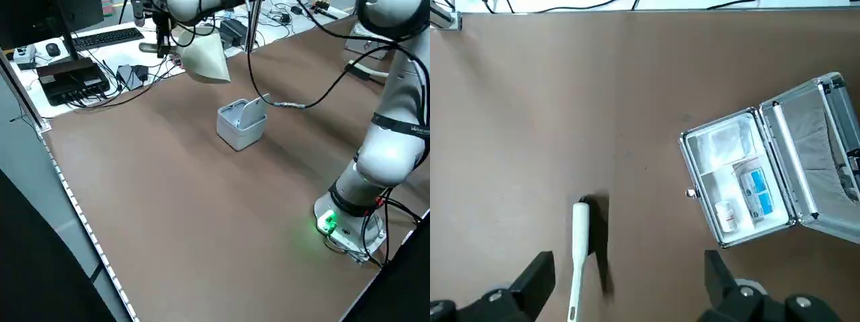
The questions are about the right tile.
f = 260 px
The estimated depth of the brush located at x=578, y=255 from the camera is 60.4 centimeters.
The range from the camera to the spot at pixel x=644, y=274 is 65.2 centimeters.
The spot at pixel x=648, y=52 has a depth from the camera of 63.1 centimeters.
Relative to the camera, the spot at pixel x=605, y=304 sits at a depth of 66.2 centimeters.
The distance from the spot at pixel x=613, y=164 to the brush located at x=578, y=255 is 22.8 centimeters.
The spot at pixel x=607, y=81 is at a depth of 64.1 centimeters.
